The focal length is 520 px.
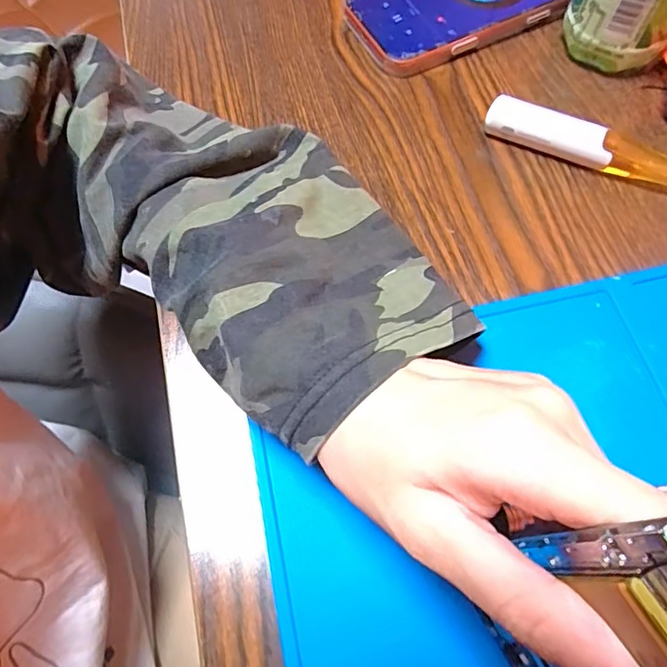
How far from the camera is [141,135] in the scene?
0.771 ft

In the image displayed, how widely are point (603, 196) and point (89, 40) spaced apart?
289 mm

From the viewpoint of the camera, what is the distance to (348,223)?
23.6 cm

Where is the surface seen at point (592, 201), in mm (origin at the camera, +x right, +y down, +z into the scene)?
(143, -74, 289)

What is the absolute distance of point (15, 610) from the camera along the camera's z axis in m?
0.277

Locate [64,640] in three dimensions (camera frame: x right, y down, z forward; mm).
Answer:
(-156, 175, 310)

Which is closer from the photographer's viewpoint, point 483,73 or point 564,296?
point 564,296

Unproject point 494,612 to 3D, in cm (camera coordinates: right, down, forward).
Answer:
(3.8, 6.6, 13.4)

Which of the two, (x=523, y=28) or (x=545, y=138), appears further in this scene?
(x=523, y=28)

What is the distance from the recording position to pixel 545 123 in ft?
0.942

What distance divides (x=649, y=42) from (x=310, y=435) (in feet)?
1.004

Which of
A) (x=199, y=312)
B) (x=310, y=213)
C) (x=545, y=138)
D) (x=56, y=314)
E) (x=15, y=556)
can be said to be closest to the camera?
(x=199, y=312)

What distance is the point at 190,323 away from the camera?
0.665ft

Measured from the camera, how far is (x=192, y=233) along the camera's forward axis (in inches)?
8.02

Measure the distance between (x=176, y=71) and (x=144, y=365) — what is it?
25.1cm

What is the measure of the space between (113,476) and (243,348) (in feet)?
1.054

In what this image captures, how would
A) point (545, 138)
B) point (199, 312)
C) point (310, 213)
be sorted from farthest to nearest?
1. point (545, 138)
2. point (310, 213)
3. point (199, 312)

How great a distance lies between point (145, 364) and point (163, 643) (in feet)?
0.711

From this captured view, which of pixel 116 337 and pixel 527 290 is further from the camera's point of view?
pixel 116 337

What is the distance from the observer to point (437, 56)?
0.321 meters

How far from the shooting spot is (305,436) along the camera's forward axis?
0.591ft

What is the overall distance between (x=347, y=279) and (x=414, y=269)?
3.7 centimetres

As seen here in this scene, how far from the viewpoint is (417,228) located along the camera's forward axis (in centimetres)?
28.4
